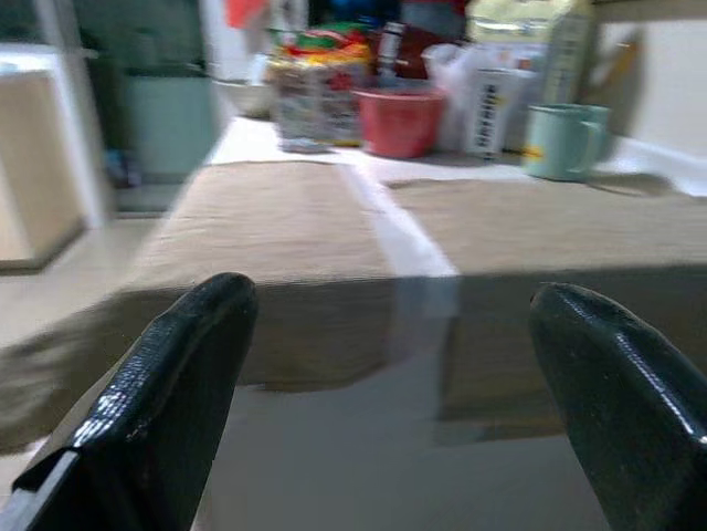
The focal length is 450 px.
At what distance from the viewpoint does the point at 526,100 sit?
23.64 inches

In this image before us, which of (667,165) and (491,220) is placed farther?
(667,165)

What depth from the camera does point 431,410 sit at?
37.5 cm

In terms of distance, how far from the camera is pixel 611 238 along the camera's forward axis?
369 mm

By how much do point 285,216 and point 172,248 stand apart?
10.6 centimetres

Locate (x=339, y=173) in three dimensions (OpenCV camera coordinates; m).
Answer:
(-0.021, -0.110, 0.519)

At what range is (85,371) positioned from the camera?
0.258 metres

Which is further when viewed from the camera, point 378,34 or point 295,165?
point 378,34

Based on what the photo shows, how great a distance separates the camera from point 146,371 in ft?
0.210

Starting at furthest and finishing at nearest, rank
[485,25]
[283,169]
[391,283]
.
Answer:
[485,25]
[283,169]
[391,283]

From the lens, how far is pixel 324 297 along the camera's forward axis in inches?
11.22

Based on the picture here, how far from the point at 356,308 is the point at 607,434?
224mm

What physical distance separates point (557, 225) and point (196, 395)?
0.382 meters

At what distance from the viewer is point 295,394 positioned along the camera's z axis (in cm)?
34.6

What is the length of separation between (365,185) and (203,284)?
404mm

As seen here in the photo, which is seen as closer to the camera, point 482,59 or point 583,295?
point 583,295

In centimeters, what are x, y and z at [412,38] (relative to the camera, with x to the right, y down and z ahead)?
(7.9, -33.5, 64.9)

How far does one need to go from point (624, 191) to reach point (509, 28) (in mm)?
275

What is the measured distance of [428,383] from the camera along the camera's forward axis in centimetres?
35.2

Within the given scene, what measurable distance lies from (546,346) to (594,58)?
0.707m

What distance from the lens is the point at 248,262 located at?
0.970 ft

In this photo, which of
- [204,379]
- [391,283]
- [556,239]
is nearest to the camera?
[204,379]

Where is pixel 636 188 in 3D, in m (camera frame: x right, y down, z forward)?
(0.311, -0.090, 0.499)
